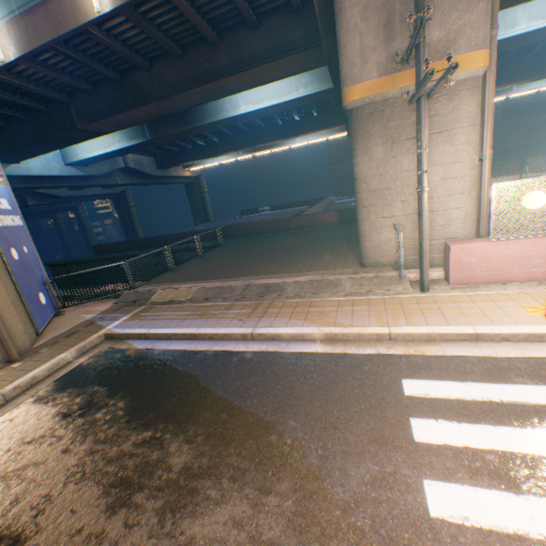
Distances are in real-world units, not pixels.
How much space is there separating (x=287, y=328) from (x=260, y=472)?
3032 millimetres

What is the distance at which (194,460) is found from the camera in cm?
349

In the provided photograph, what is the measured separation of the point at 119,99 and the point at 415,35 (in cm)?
1376

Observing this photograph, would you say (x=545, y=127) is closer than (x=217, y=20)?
No

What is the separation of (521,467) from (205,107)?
2072cm

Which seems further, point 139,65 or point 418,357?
point 139,65

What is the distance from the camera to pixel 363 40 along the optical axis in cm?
668

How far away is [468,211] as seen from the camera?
7246mm

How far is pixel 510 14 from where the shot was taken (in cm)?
1245

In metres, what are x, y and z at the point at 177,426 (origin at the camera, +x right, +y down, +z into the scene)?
(-1.43, 2.30, 4.07)

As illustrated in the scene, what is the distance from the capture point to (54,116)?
1480 cm

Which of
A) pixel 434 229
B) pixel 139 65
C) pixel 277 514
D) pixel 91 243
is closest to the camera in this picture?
pixel 277 514

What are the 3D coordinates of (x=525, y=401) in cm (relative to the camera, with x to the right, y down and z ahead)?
(322, 164, 349)

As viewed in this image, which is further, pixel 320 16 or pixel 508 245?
pixel 320 16

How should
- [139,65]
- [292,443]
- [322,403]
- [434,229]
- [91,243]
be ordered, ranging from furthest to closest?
1. [91,243]
2. [139,65]
3. [434,229]
4. [322,403]
5. [292,443]

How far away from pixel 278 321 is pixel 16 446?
4885 millimetres

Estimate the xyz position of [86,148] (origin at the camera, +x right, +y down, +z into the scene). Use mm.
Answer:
(-14478, -9707, 21203)

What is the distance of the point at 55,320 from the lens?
30.3ft

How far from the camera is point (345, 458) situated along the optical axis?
3.17 meters

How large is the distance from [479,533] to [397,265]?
6262 millimetres

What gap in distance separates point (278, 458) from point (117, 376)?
404cm

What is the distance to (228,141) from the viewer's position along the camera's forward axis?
95.1 feet

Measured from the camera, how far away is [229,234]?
1966 centimetres
